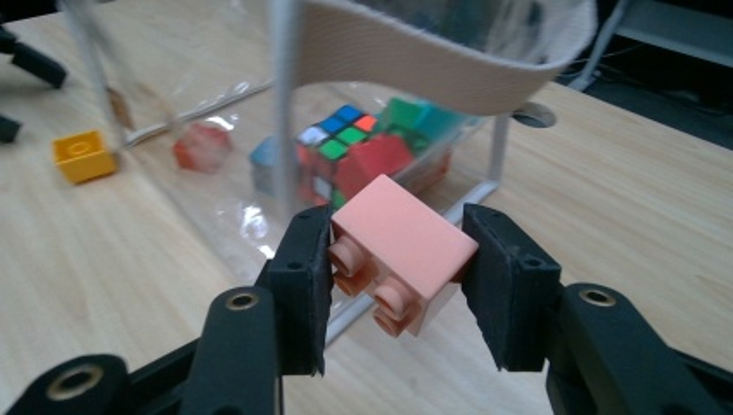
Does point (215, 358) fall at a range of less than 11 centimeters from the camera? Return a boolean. True
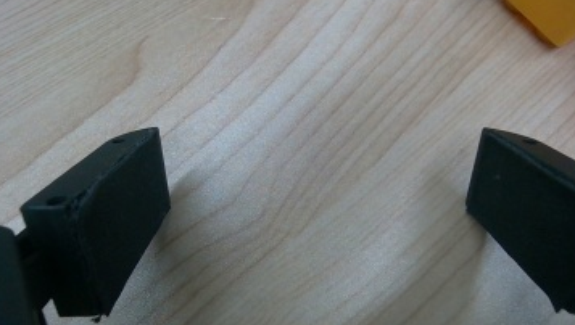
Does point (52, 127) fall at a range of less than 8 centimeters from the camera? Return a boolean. False
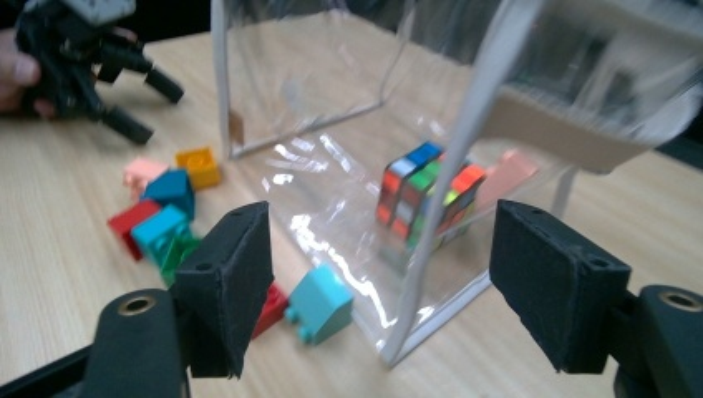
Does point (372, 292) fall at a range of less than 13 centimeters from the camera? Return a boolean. False
